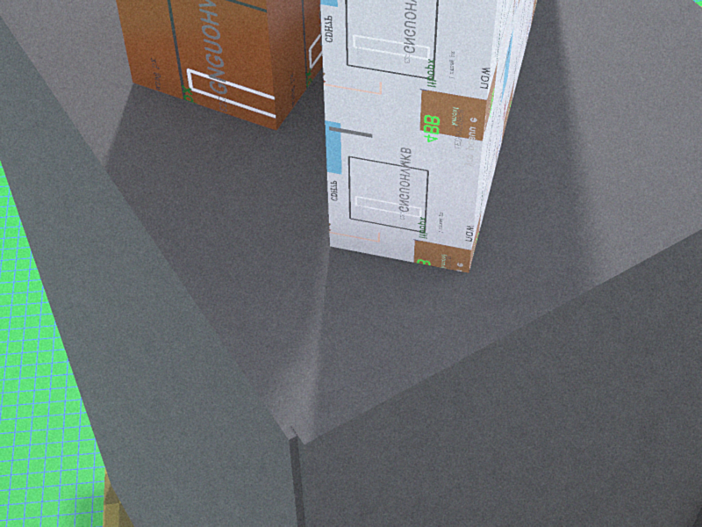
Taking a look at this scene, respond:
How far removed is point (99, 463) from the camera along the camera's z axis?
195.4 cm

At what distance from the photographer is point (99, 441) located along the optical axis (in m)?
1.08

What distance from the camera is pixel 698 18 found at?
22.16 inches

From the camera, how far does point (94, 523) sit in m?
1.89

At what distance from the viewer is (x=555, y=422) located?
0.54 meters

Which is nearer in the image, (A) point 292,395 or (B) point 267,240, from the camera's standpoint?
(A) point 292,395

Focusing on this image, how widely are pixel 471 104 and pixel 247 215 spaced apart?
0.411ft

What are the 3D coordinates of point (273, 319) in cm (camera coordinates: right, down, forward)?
(-2.9, 2.1, 45.7)

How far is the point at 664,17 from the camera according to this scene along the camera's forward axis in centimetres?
56.4

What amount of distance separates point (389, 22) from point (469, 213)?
89mm

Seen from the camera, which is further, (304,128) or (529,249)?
(304,128)

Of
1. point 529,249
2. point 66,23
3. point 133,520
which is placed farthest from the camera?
point 133,520

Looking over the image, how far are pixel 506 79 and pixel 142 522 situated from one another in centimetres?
69.5

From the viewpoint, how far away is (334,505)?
470 mm

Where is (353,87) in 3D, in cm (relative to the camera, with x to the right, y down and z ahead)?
(0.1, -5.9, 40.9)

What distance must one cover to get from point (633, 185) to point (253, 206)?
0.16 meters

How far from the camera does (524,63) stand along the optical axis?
21.45 inches

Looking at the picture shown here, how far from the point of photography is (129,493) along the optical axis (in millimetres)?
1043

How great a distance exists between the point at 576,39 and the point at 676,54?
45 mm

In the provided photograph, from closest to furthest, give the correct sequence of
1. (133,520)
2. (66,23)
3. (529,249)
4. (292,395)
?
1. (292,395)
2. (529,249)
3. (66,23)
4. (133,520)

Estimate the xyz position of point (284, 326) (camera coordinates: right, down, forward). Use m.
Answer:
(-0.025, 0.024, 0.455)

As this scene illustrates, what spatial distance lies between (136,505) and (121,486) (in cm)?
5.1

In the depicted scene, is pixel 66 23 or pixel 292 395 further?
pixel 66 23
